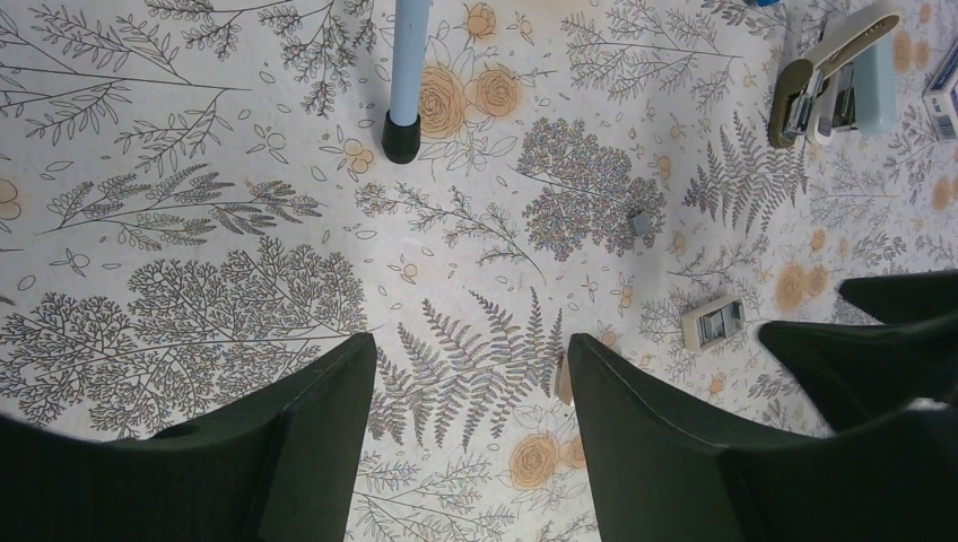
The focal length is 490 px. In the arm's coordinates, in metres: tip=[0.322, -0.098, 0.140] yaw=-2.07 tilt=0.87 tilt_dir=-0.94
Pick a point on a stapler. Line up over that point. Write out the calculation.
Stapler: at (819, 107)
Going straight down, the gripper lands at: (367, 287)
Error right in the image ≈ 0.370 m
Error up in the image ≈ 0.132 m
Image right, in the arm's axes = (cos(yaw), sin(yaw)) = (cos(-2.07), sin(-2.07)) = (-0.479, -0.878)
Image up, in the arm's axes = (-sin(yaw), cos(yaw)) = (0.878, -0.479)
Move = error right × image right + error up × image up = 0.370 × (-0.479, -0.878) + 0.132 × (0.878, -0.479) = (-0.061, -0.388) m
New position = tip + move = (0.322, -0.098) + (-0.061, -0.388) = (0.261, -0.486) m
Distance to move = √((-0.061)² + (-0.388)²) = 0.393 m
Lined up before the move (within 0.02 m)? 0.393 ≥ 0.02, so no
